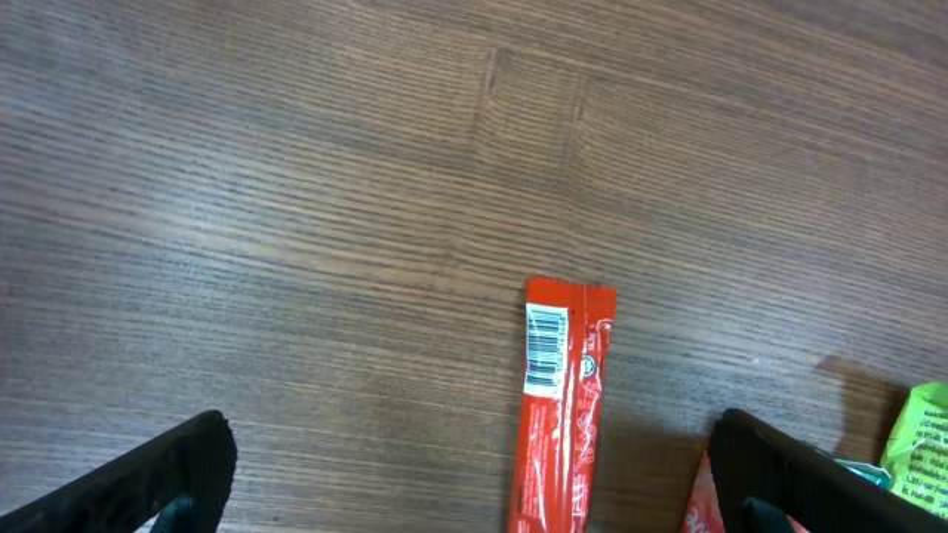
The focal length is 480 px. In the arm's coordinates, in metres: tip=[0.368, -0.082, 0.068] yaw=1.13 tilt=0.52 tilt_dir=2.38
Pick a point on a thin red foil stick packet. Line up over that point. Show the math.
Thin red foil stick packet: pixel (571, 310)
Where the gripper would land: (434, 368)
Gap right in the image ≈ 0.050 m
Gap up in the image ≈ 0.021 m
Image right, in the arm's axes = (cos(yaw), sin(yaw)) = (cos(1.13), sin(1.13)) = (0.427, 0.904)
Image up, in the arm's axes = (-sin(yaw), cos(yaw)) = (-0.904, 0.427)
Move = gap right · image right + gap up · image up = 0.050 · (0.427, 0.904) + 0.021 · (-0.904, 0.427) = (0.002, 0.054) m
Target = tip + move = (0.368, -0.082) + (0.002, 0.054) = (0.370, -0.028) m
Length of the move = √(0.002² + 0.054²) = 0.054 m
Lined up already (within 0.02 m)? 0.054 ≥ 0.02, so no
